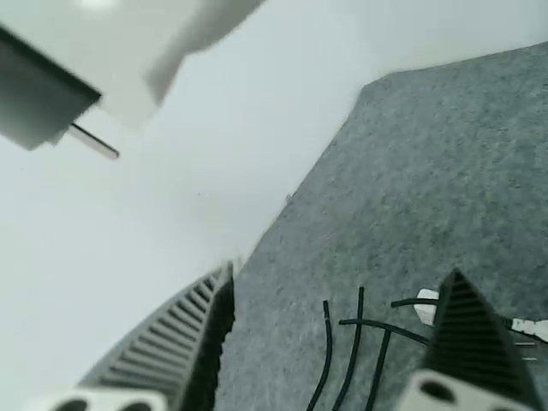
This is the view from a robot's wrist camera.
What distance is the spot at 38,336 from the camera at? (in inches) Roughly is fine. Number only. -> 16
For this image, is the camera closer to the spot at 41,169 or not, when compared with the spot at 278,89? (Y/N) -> Y
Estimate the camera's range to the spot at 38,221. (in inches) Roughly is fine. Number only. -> 16
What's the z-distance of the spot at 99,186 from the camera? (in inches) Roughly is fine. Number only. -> 17
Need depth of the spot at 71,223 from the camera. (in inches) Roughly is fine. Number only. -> 16
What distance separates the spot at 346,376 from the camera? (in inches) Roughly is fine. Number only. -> 14
